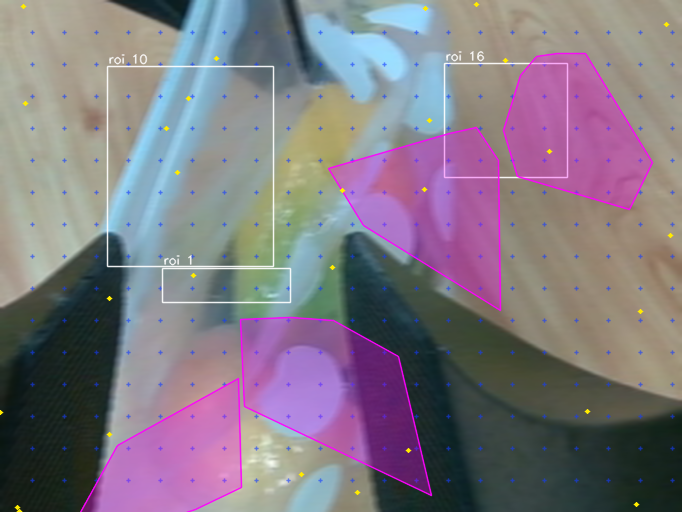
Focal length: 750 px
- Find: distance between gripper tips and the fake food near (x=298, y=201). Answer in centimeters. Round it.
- The fake food near (x=298, y=201) is 6 centimetres away.
